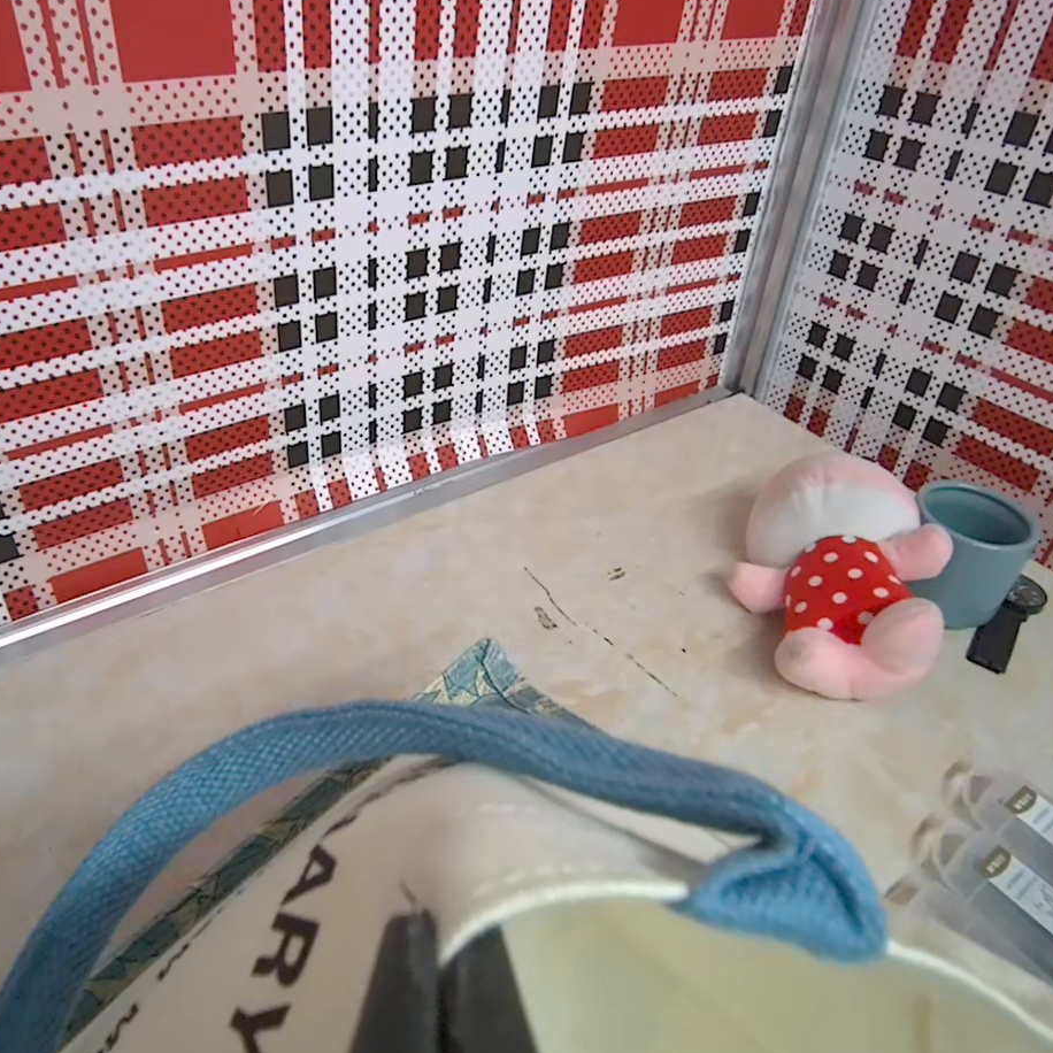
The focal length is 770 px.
Query: How much jaw opening does the red dotted dress located at 842,585 require?
Result: 7.1 cm
